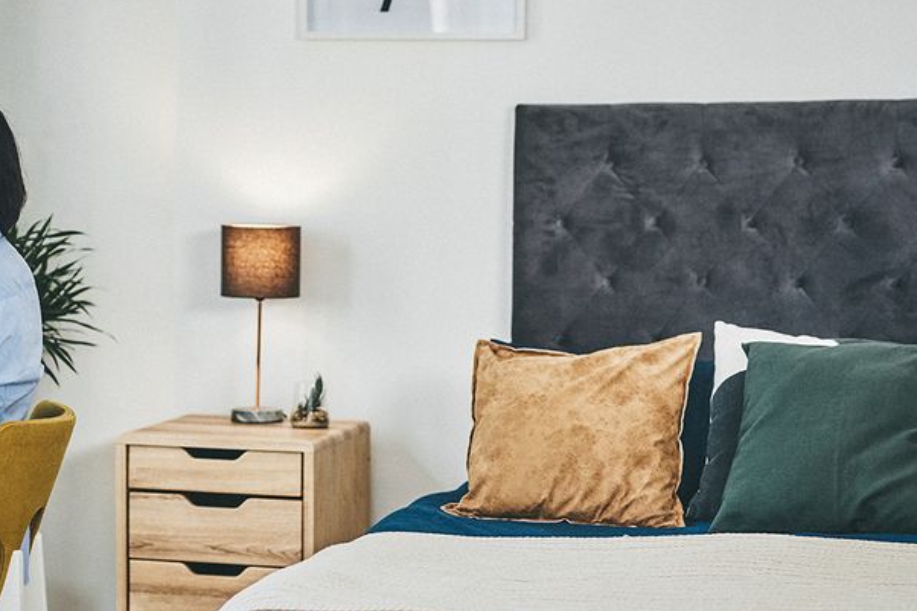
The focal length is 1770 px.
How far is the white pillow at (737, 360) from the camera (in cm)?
425.0
